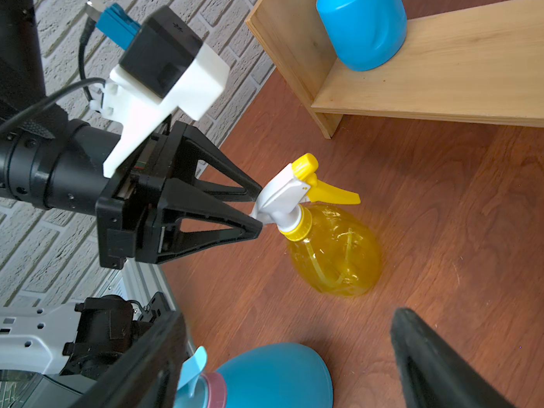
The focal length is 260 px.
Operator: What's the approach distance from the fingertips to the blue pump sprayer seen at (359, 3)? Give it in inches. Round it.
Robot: about 11 inches
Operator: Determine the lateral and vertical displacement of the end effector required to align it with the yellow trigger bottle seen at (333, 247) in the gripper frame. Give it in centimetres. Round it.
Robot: 4 centimetres to the right and 8 centimetres down
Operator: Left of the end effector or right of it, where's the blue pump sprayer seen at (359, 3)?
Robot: right
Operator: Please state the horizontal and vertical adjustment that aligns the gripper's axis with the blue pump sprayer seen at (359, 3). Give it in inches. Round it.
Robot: 3 inches to the right and 5 inches up
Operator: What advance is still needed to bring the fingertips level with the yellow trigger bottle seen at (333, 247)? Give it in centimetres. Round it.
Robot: about 14 centimetres
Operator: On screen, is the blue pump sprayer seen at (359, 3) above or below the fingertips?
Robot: above
